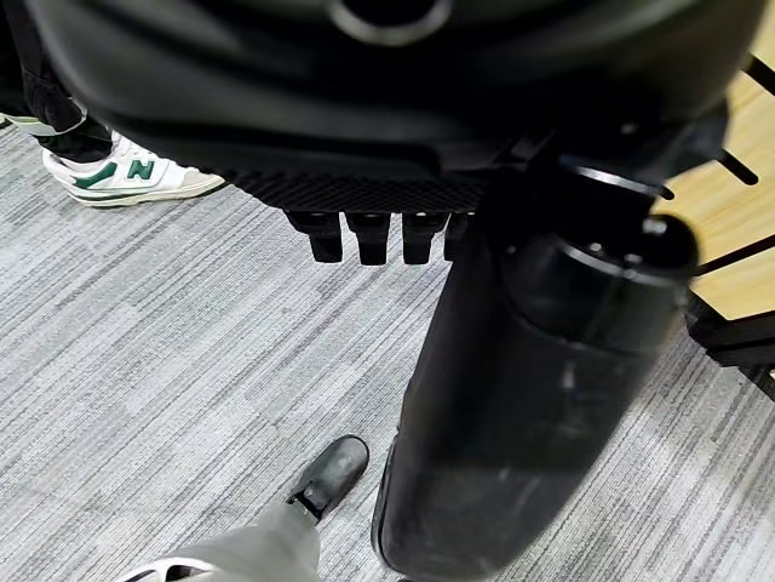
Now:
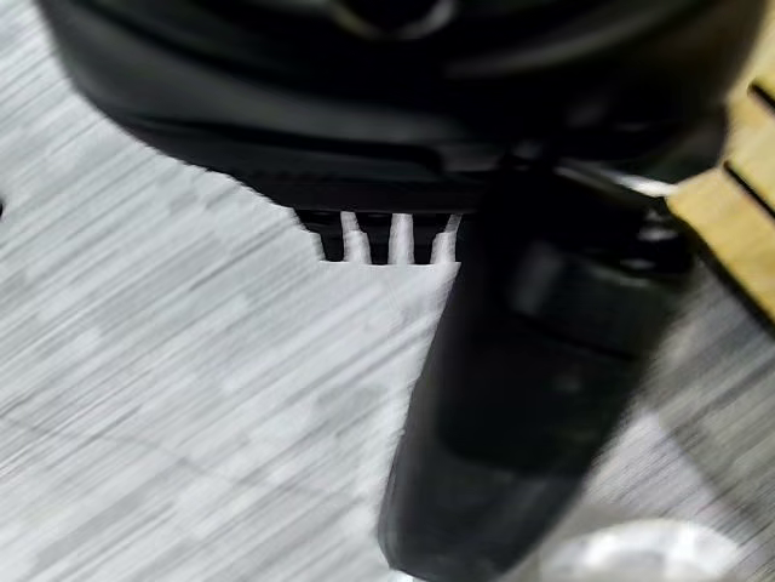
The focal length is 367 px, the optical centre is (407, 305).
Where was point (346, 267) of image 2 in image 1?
[248, 255]
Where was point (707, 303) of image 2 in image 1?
hidden
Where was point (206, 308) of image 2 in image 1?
[82, 327]
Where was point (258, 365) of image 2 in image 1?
[164, 377]
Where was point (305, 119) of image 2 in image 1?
on the gripper
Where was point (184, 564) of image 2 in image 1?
out of view
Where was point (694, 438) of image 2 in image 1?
hidden
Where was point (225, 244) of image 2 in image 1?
[94, 251]
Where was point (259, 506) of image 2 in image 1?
[197, 527]
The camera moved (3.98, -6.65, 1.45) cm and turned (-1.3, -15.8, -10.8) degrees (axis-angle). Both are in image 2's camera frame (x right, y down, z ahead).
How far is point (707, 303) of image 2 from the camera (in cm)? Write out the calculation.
Match in image 1: hidden, so can't triangulate
Depth by eye ≈ 59.7 cm
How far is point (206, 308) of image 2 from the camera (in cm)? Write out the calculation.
Match in image 1: (82, 327)
Lens distortion: small
With the camera's turn undone = (82, 327) rotated by (1.3, 15.8, 10.8) degrees = (232, 273)
Parallax in y = 273 - 308 = -35 px
Pixels from centre = 273 - 305 = -32 px
Depth = (focal length · move down - pixels from centre · move ahead) / parallax = (367 · (-6.65) - (-32) · 1.45) / (-35) = (-2440.55 - (-46.4)) / (-35) = -2394.15 / (-35) = 68.4 cm
